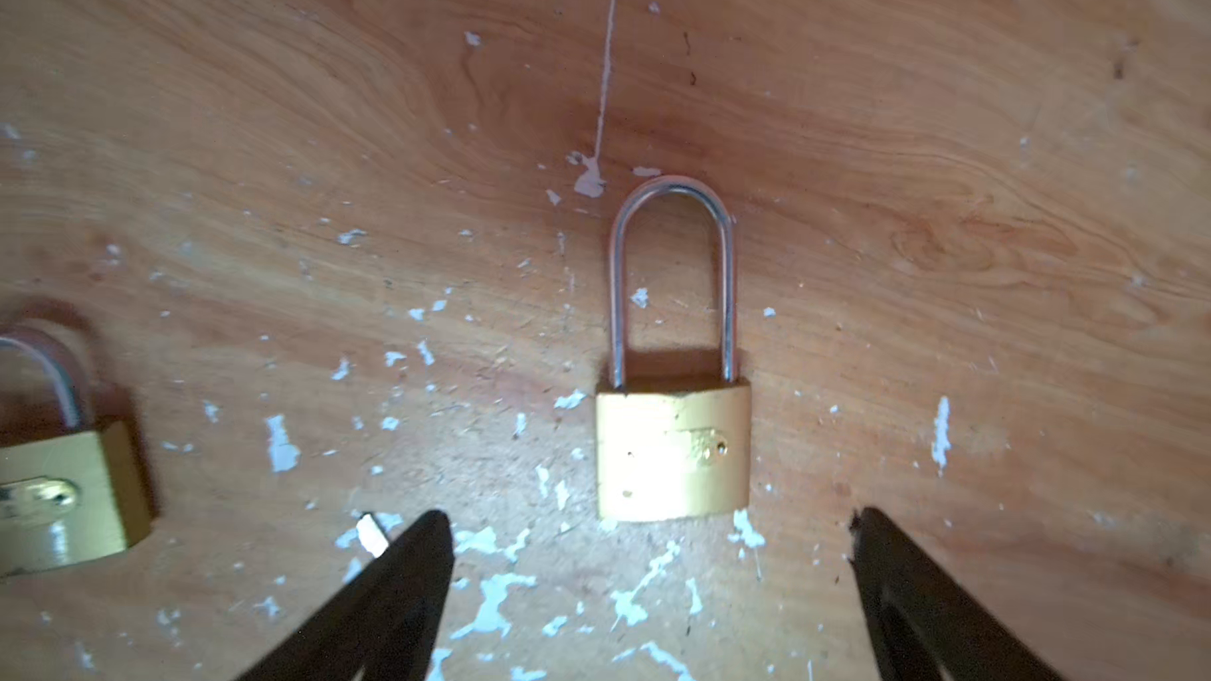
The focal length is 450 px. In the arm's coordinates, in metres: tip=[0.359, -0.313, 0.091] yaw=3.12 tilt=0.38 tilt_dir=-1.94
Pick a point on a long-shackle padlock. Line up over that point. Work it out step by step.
Long-shackle padlock: pixel (672, 453)
Going straight down, the gripper lands at: (618, 412)
Error right in the picture ≈ 0.019 m
Error up in the picture ≈ -0.014 m
Picture right, in the arm's axes = (cos(yaw), sin(yaw)) = (cos(3.12), sin(3.12)) = (-1.000, 0.022)
Picture up, in the arm's axes = (-sin(yaw), cos(yaw)) = (-0.022, -1.000)
Move = error right · picture right + error up · picture up = 0.019 · (-1.000, 0.022) + (-0.014) · (-0.022, -1.000) = (-0.019, 0.014) m
Goal = tip + move = (0.359, -0.313) + (-0.019, 0.014) = (0.340, -0.299) m
Length of the move = √((-0.019)² + 0.014²) = 0.024 m
Lined up before moving (within 0.02 m)? 0.024 ≥ 0.02, so no
